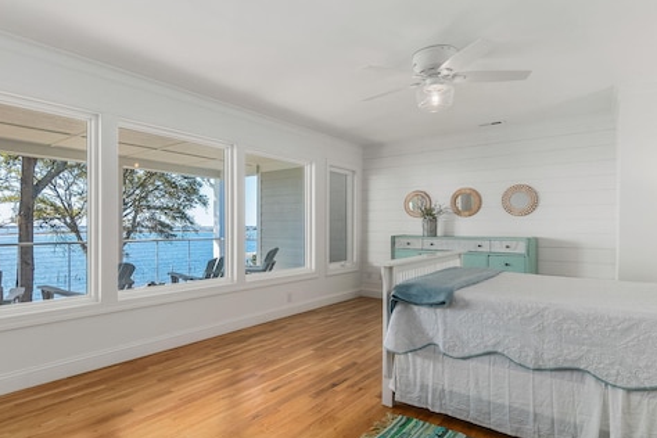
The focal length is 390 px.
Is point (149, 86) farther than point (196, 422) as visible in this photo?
Yes

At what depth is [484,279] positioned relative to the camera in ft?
9.54

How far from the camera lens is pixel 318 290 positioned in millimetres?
5593

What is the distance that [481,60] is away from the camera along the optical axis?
3.35 m

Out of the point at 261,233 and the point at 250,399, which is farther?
the point at 261,233

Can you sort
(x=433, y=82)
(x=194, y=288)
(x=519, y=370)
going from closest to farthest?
(x=519, y=370) → (x=433, y=82) → (x=194, y=288)

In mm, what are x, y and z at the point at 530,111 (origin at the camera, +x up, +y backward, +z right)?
(1231, -4832, 2297)

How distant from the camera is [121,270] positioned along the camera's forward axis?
3.80m

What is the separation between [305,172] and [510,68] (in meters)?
2.90

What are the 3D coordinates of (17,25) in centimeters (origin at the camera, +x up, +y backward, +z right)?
(129, -244, -209)

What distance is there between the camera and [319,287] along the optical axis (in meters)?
5.62

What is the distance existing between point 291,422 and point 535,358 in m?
1.41

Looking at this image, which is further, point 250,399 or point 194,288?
point 194,288

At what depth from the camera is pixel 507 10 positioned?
2.60m

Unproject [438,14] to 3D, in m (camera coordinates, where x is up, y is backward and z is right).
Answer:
(1.28, -2.59, 0.67)

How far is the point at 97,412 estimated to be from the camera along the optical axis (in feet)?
7.54

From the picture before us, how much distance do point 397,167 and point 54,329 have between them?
5.07 meters

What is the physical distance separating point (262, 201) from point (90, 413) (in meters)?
3.86

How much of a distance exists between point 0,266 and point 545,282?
440 centimetres

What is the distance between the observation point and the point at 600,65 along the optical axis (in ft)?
11.6

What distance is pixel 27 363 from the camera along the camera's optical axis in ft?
8.54

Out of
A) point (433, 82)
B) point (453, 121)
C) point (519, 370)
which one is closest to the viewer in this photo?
point (519, 370)

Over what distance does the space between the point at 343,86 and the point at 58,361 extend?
11.2 feet
